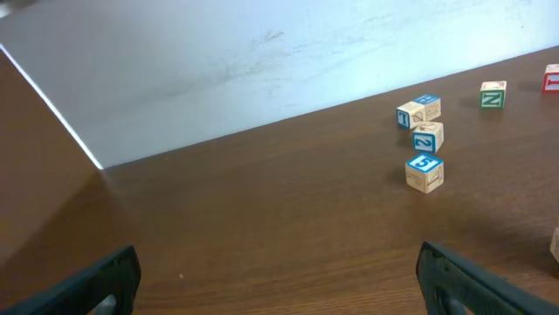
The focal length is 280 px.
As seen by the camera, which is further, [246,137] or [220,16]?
[246,137]

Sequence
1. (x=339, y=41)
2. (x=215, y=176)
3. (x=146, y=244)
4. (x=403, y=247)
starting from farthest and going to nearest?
(x=339, y=41) > (x=215, y=176) > (x=146, y=244) > (x=403, y=247)

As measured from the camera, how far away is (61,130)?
2.151 feet

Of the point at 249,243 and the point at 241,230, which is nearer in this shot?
the point at 249,243

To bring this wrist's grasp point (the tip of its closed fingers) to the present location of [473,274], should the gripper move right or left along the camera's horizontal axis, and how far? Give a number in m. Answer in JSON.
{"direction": "right", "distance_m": 0.051}

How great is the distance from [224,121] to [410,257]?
48.8cm

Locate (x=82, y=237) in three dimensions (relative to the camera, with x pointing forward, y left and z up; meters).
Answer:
(0.470, 0.331, -0.133)

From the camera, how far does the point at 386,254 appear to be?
0.276 m

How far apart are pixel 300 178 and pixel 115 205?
359mm

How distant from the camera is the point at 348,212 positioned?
338 mm

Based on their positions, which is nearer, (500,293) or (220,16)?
(500,293)

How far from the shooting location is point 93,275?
0.071 meters

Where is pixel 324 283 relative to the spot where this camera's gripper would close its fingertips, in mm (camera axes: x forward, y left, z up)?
(174, -43, -86)

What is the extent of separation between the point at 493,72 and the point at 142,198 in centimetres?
69.5

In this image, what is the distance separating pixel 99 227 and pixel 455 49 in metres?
0.736

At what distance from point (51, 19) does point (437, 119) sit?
73.0 centimetres

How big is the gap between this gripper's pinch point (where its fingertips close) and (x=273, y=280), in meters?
0.214

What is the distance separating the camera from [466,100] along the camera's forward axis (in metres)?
0.471

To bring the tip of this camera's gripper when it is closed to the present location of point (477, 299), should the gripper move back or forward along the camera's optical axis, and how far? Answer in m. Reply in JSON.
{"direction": "back", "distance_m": 0.028}

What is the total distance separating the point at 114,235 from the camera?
44.3 cm

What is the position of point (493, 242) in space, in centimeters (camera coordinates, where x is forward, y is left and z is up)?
(25.3, -19.2, -7.6)

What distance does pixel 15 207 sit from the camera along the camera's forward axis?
52.8cm

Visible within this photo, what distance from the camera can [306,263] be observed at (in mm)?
294

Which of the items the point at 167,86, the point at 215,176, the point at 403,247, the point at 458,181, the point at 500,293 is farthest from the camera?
the point at 167,86

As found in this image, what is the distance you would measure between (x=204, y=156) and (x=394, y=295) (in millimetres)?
455

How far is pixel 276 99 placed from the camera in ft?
2.020

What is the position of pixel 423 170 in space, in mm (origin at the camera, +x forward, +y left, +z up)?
(315, -159, -13)
